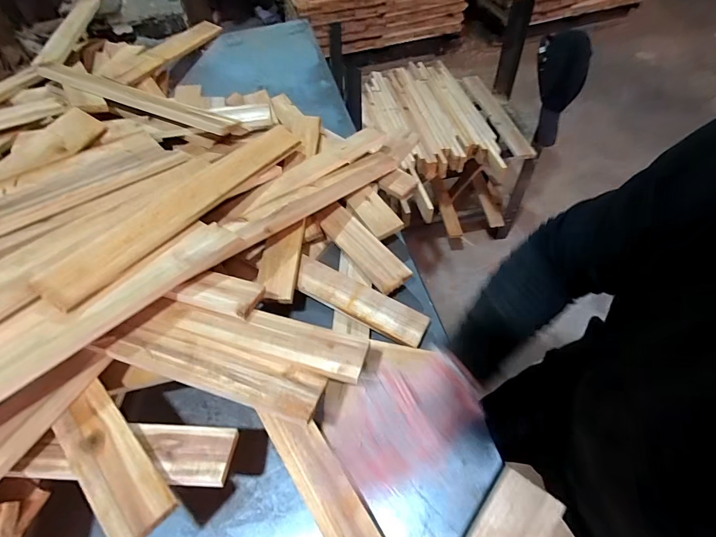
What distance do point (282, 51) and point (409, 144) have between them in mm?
635

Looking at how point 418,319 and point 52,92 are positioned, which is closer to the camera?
point 418,319

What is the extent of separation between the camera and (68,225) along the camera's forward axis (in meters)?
0.491

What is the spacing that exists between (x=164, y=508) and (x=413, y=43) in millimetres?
2670

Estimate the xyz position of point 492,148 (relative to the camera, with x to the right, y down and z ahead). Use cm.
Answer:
(41.8, -37.5, 114.4)

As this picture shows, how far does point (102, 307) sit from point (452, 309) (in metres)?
1.216

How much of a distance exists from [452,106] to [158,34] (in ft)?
3.315

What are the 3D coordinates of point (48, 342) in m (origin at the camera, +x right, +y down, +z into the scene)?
(-0.346, 0.083, 0.412)

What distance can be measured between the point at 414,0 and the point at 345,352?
2409 millimetres

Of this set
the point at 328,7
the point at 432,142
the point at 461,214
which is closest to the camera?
the point at 432,142

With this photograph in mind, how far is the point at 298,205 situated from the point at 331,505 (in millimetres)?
451

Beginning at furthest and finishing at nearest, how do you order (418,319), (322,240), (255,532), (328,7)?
1. (328,7)
2. (322,240)
3. (418,319)
4. (255,532)

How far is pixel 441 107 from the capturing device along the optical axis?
4.227 ft

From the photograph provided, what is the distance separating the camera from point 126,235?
19.71 inches

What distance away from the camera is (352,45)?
2.286m

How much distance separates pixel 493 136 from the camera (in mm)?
1194

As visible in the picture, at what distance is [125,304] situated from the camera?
1.507 feet

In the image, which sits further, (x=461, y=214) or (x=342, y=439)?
(x=461, y=214)

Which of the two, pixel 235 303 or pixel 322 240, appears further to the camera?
pixel 322 240

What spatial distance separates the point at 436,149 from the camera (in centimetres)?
114.5

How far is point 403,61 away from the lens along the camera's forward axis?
247.4 centimetres

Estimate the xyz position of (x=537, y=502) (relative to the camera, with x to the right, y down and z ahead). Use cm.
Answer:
(17.6, 23.1, 36.2)

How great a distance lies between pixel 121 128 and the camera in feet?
2.462
